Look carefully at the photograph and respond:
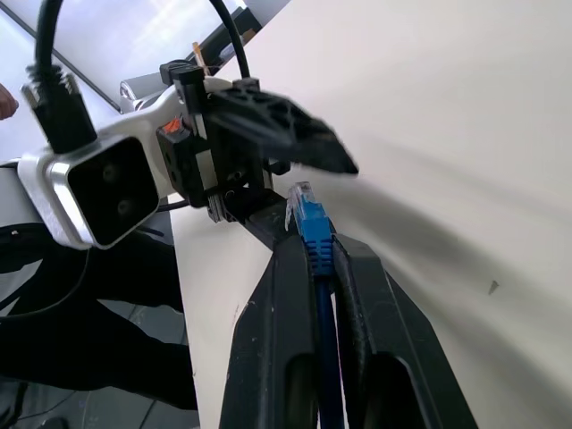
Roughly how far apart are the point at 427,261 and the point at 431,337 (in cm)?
11.9

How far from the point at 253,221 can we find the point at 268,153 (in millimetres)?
46

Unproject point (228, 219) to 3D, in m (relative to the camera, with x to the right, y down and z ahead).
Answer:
(-0.029, 0.003, 0.195)

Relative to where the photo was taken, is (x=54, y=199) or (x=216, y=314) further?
(x=216, y=314)

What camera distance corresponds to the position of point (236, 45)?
0.170 meters

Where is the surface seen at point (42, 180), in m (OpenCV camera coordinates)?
(-0.099, -0.014, 0.145)

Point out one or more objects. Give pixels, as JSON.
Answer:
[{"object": "blue ethernet cable", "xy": [314, 234]}]

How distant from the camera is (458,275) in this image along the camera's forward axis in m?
0.159

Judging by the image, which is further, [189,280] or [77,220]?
[189,280]

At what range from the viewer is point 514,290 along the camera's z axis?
0.465 feet

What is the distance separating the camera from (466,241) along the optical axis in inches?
6.55

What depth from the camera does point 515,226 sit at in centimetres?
15.6

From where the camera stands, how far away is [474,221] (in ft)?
0.557

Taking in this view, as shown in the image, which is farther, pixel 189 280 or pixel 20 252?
pixel 189 280

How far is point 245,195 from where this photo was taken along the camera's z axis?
189 mm

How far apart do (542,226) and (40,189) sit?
0.699ft

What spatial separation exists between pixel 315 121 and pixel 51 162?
0.362ft

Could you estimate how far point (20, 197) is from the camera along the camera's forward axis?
0.565ft
